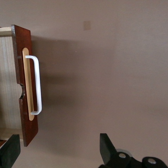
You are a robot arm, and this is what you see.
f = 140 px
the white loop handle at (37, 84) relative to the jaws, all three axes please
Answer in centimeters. Left: 7.1 cm, then up: 2.2 cm, then forward: 20.5 cm.
